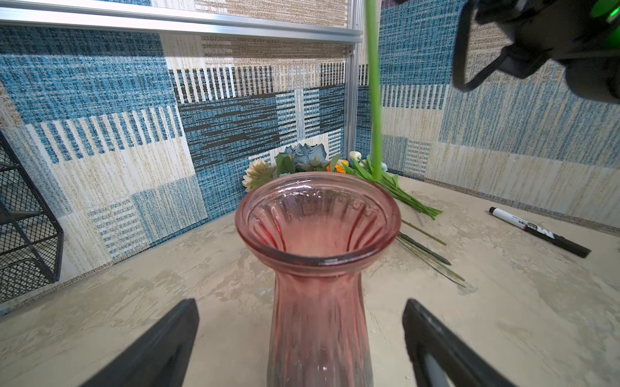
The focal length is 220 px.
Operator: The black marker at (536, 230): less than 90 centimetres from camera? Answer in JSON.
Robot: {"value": true}
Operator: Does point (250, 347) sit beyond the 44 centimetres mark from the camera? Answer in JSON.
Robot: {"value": false}
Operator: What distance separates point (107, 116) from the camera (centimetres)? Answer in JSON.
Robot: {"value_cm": 36.7}
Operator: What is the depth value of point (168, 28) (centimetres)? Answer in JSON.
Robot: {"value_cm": 36.1}
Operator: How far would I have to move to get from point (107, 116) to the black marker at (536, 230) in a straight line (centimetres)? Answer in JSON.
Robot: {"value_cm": 80.0}
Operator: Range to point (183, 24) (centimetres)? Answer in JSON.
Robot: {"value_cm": 37.5}
